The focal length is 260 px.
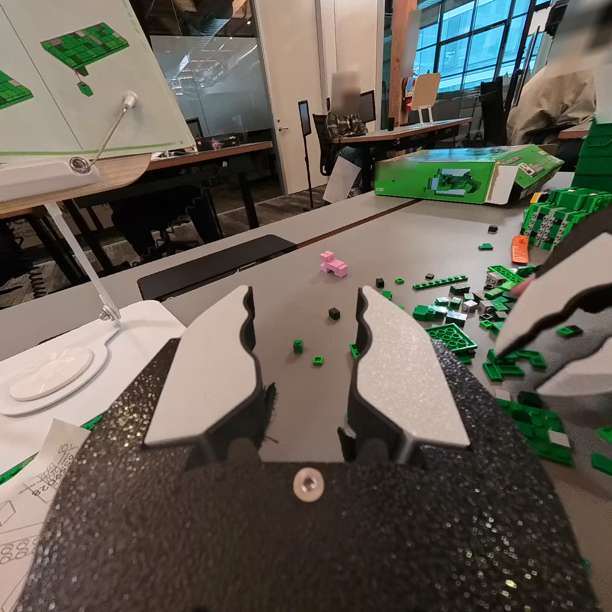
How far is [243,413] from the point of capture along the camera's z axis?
0.068m

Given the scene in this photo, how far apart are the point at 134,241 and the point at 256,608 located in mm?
2167

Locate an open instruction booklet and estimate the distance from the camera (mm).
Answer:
[76,76], 202 mm

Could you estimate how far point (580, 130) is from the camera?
4.211ft

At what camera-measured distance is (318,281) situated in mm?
343

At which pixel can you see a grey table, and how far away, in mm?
(380,231), 461 mm

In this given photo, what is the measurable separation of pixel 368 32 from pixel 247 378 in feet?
18.925

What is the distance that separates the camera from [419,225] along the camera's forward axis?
0.464 metres

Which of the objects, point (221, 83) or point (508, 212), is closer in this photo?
point (508, 212)

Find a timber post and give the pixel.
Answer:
(399, 56)

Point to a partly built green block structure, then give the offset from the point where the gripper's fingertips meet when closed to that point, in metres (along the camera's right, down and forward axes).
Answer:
(563, 218), offset (0.309, -0.096, 0.165)

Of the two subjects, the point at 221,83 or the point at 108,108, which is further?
the point at 221,83

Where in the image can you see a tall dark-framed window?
(477, 43)

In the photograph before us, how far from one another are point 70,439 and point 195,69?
13.510ft

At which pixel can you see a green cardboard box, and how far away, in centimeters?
[463,175], 50.9 centimeters

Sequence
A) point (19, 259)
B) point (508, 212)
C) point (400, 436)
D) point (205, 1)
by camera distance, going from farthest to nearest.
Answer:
point (205, 1) > point (19, 259) > point (508, 212) > point (400, 436)

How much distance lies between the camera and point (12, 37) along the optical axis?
6.90 inches

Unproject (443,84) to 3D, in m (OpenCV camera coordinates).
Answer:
(2.650, -4.271, 4.946)

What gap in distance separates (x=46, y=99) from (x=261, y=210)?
3702 millimetres

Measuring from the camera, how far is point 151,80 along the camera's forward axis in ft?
0.804

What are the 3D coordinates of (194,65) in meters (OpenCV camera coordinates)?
(-1.276, -2.759, 2.950)

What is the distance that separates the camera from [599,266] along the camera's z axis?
14.7 centimetres

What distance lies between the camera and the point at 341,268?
337 millimetres
